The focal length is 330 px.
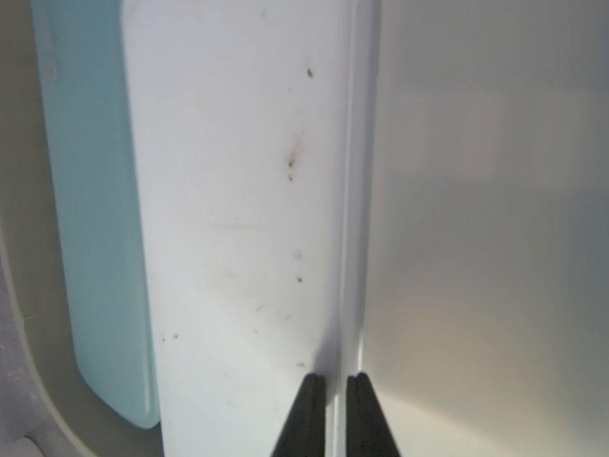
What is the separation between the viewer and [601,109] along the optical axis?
8.7 cm

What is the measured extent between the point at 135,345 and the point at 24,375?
11.57 inches

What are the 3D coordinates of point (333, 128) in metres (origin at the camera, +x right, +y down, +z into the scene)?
(0.007, -0.023, 0.079)

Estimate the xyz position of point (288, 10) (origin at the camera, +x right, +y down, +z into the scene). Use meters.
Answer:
(-0.004, -0.049, 0.077)

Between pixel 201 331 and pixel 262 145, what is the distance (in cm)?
6.6

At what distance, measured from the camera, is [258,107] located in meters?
0.088

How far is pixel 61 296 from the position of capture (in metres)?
0.180

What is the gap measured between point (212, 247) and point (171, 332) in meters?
0.043

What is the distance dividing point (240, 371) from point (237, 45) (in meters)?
0.094

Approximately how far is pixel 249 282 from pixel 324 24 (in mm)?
69

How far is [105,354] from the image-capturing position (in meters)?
0.174

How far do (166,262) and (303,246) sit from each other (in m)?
0.058

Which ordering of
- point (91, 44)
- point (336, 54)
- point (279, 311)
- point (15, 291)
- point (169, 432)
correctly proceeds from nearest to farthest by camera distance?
point (336, 54), point (279, 311), point (91, 44), point (169, 432), point (15, 291)

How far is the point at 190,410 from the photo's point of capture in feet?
0.449

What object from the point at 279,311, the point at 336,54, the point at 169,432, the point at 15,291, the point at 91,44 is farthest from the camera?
the point at 15,291

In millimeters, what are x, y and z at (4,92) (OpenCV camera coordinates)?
(-121, -52, 143)

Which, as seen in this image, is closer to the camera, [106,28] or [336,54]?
[336,54]

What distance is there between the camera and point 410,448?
0.151 metres

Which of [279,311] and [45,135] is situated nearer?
[279,311]

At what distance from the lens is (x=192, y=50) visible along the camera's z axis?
0.095 m

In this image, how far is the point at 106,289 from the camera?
0.160m

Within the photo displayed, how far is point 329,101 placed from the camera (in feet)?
0.256

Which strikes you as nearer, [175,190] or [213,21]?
[213,21]
